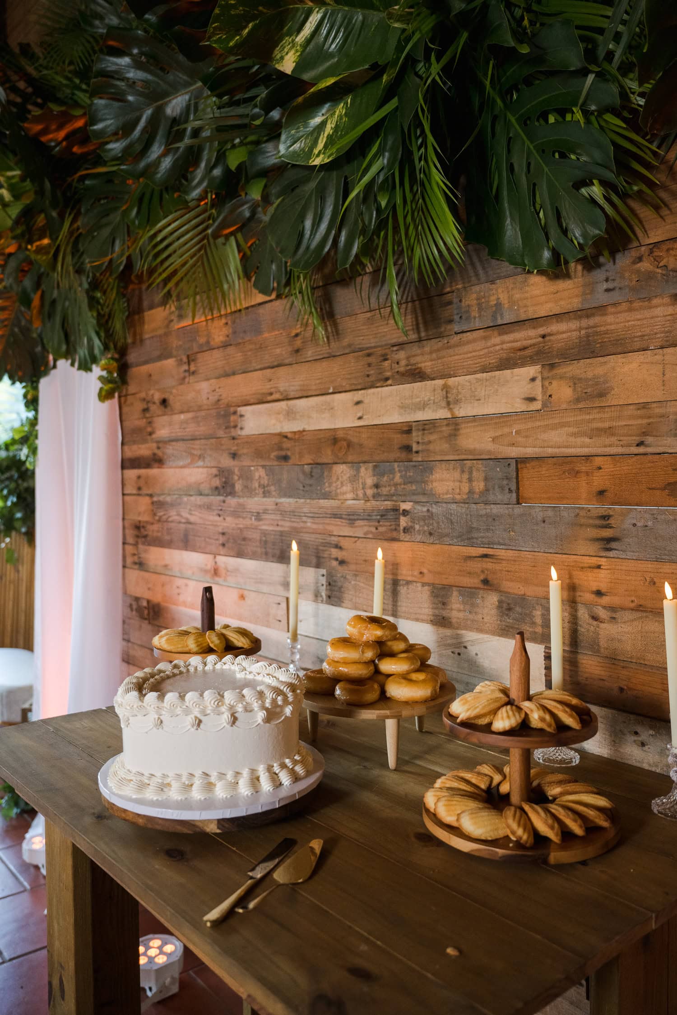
Does the ivory taper candle located at (x=556, y=631) measure less than 0.008 metres from side to side? (yes/no)
=> no
I'd like to know the width of the white frosted cake located at (x=208, y=731). Round it. Reply in plain English.
=> The span of the white frosted cake located at (x=208, y=731) from edge to edge is 0.3 metres.
Along its longest axis, how long is the two-tier wooden stand located at (x=523, y=782)? Round it. Reply in plain English.
=> Along its longest axis, the two-tier wooden stand located at (x=523, y=782) measures 0.3 metres.
